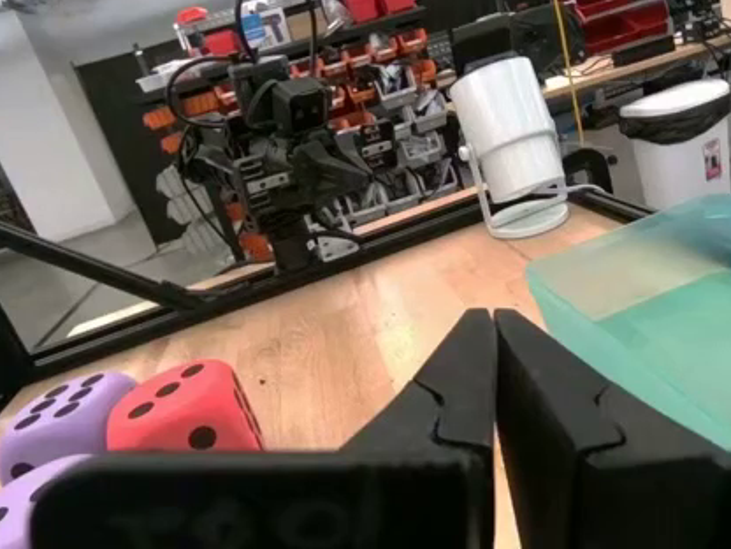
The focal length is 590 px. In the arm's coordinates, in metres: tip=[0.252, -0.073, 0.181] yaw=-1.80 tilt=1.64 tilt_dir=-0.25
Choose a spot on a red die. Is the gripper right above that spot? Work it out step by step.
Red die: at (181, 410)
Where the gripper would land: below the image
Gap right in the image ≈ -0.213 m
Gap up in the image ≈ 0.236 m
Image right, in the arm's axes = (cos(yaw), sin(yaw)) = (cos(-1.80), sin(-1.80)) = (-0.227, -0.974)
Image up, in the arm's axes = (-sin(yaw), cos(yaw)) = (0.974, -0.227)
Move = gap right × image right + gap up × image up = -0.213 × (-0.227, -0.974) + 0.236 × (0.974, -0.227) = (0.278, 0.154) m
New position = tip + move = (0.252, -0.073) + (0.278, 0.154) = (0.530, 0.081) m
Length of the move = √(0.278² + 0.154²) = 0.318 m
Lined up (within 0.02 m)? 0.318 ≥ 0.02, so no
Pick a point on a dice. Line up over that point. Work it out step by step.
Dice: at (57, 428)
Where the gripper would land: below the image
Gap right in the image ≈ -0.321 m
Gap up in the image ≈ 0.261 m
Image right, in the arm's axes = (cos(yaw), sin(yaw)) = (cos(-1.80), sin(-1.80)) = (-0.227, -0.974)
Image up, in the arm's axes = (-sin(yaw), cos(yaw)) = (0.974, -0.227)
Move = gap right × image right + gap up × image up = -0.321 × (-0.227, -0.974) + 0.261 × (0.974, -0.227) = (0.327, 0.253) m
New position = tip + move = (0.252, -0.073) + (0.327, 0.253) = (0.579, 0.180) m
Length of the move = √(0.327² + 0.253²) = 0.413 m
Already lined up (within 0.02 m)? 0.413 ≥ 0.02, so no
